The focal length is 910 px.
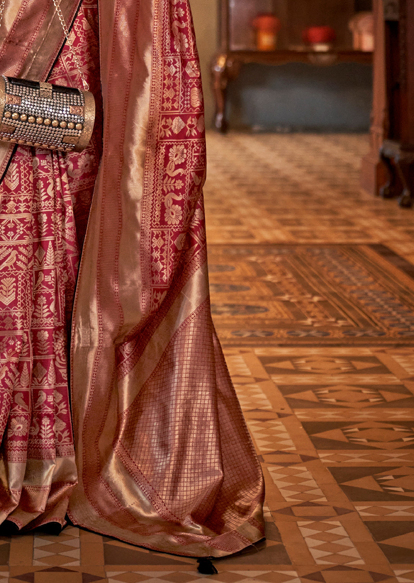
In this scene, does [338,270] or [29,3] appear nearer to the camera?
[29,3]

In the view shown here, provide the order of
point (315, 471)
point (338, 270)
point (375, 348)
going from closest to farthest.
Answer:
1. point (315, 471)
2. point (375, 348)
3. point (338, 270)

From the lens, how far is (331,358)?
11.2ft

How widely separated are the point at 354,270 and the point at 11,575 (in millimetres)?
3391

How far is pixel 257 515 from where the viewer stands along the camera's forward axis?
201cm

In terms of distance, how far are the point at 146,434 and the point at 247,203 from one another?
200 inches

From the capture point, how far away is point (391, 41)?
23.6 ft

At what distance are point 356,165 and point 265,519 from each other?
7397 millimetres

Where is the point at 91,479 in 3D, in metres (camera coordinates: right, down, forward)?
(-0.26, 0.43, 2.05)

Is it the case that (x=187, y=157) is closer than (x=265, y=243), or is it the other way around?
(x=187, y=157)

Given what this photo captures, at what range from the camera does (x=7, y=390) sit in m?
1.94

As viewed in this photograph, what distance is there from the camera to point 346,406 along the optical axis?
9.53 ft

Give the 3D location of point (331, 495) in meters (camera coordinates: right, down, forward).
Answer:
(0.31, 0.50, 2.23)

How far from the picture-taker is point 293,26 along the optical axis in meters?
12.1

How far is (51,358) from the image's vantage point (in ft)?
6.55

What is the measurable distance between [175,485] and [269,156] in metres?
7.97

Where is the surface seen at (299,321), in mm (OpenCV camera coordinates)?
(405, 129, 3955)

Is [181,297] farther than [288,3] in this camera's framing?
No

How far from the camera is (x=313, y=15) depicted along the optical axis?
12.1 metres

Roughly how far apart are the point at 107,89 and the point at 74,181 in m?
0.22

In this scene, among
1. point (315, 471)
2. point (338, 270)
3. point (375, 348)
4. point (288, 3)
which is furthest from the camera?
point (288, 3)

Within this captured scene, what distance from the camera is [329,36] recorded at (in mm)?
11977

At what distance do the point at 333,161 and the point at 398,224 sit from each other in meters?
3.38
